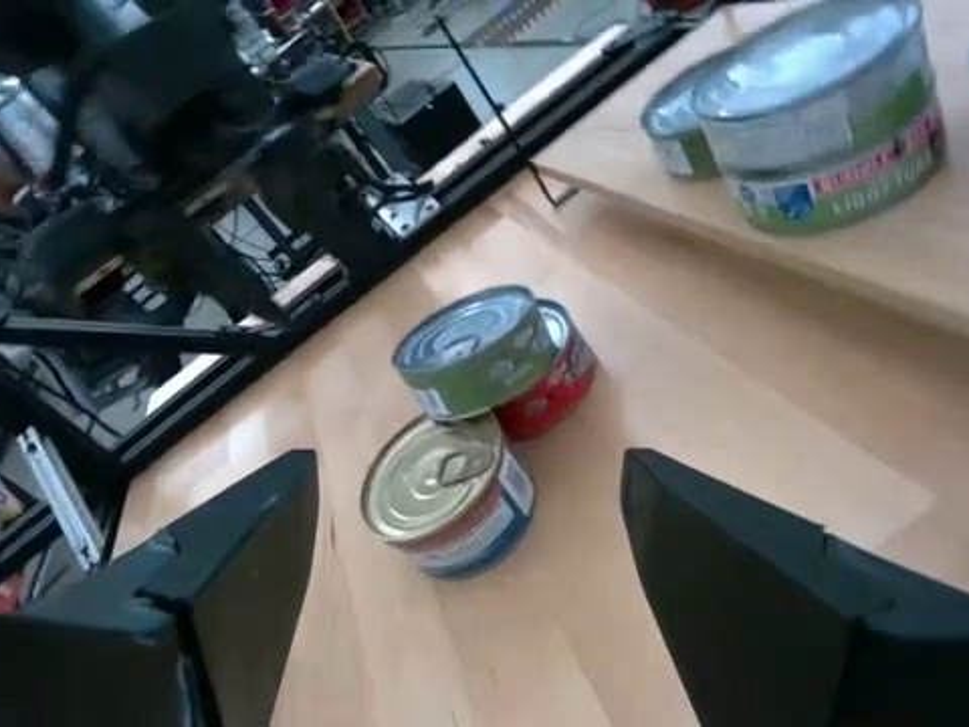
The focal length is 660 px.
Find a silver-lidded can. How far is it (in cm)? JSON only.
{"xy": [449, 493], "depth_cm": 31.9}
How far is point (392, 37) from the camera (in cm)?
391.2
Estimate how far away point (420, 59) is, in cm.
362.7
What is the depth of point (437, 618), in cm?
32.2
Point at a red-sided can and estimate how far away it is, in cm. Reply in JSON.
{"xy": [537, 410], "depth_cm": 36.1}
